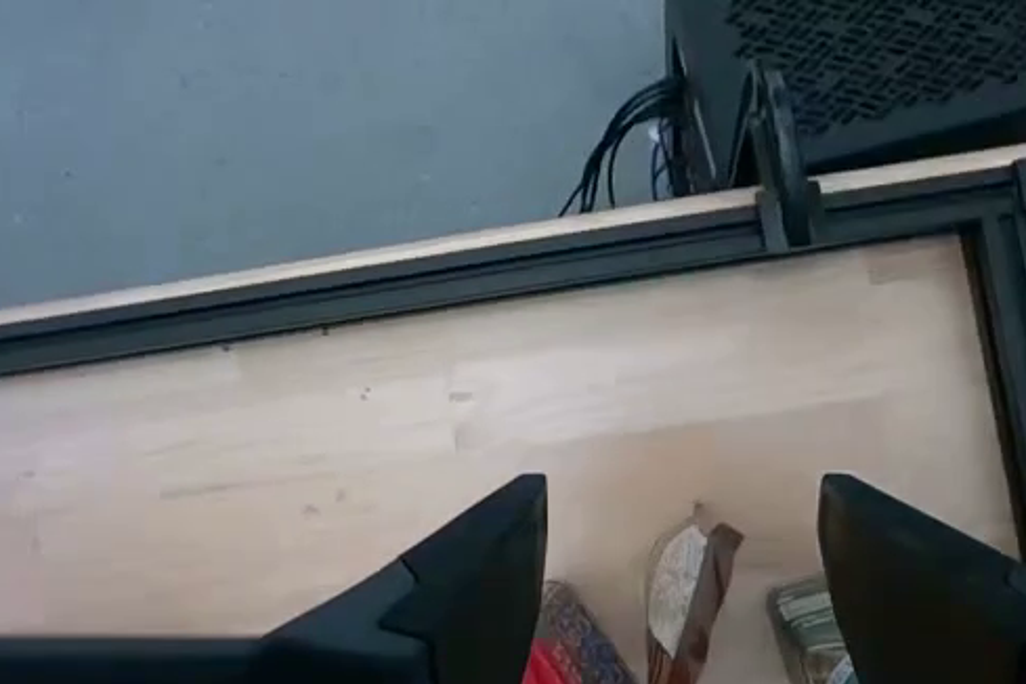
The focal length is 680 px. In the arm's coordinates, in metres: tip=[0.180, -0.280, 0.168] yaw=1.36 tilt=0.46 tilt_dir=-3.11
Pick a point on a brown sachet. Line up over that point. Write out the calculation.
Brown sachet: at (701, 563)
Where the gripper would land: (692, 462)
Gap right in the picture ~ 0.003 m
Gap up in the picture ~ -0.023 m
Picture right, in the arm's axes = (cos(yaw), sin(yaw)) = (cos(1.36), sin(1.36)) = (0.209, 0.978)
Picture up, in the arm's axes = (-sin(yaw), cos(yaw)) = (-0.978, 0.209)
Move = gap right * picture right + gap up * picture up = 0.003 * (0.209, 0.978) + (-0.023) * (-0.978, 0.209) = (0.023, -0.002) m
Goal = tip + move = (0.180, -0.280) + (0.023, -0.002) = (0.203, -0.282) m
Length of the move = sqrt(0.023**2 + (-0.002)**2) = 0.023 m
Lined up already (within 0.02 m)? 0.023 >= 0.02, so no
